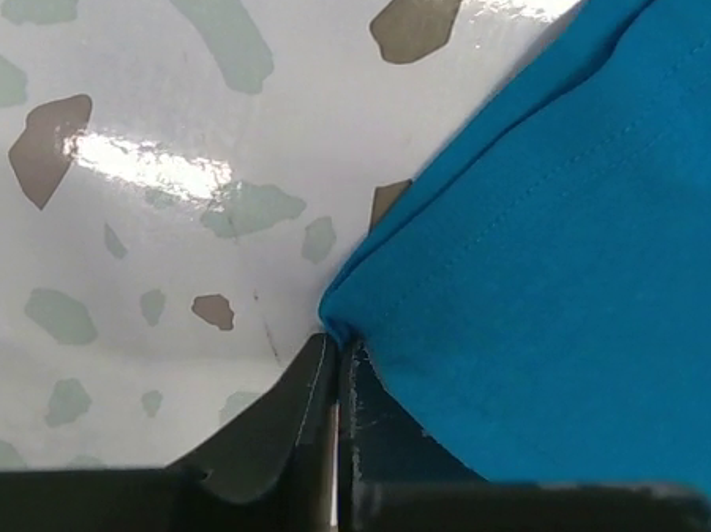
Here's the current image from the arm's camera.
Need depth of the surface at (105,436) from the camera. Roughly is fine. 16 centimeters
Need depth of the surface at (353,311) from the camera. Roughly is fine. 15 centimeters
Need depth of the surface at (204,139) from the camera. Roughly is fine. 13 centimeters
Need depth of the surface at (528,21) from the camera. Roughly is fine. 12 centimeters
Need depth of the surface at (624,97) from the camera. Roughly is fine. 12 centimeters
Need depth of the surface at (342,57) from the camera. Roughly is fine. 12 centimeters
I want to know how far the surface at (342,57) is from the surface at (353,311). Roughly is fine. 6 centimeters
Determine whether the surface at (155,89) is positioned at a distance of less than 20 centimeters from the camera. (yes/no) Yes
